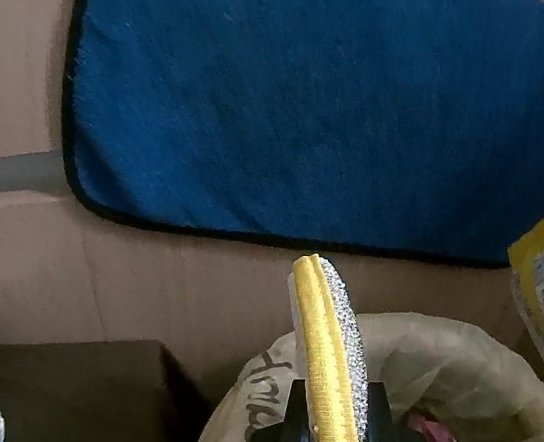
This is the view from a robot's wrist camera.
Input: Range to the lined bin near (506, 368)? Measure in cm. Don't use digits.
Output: twenty-five centimetres
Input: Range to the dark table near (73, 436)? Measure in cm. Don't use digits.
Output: twenty-one centimetres
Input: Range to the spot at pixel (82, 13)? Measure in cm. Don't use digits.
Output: eighteen centimetres
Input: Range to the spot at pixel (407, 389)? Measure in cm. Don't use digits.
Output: twenty-nine centimetres
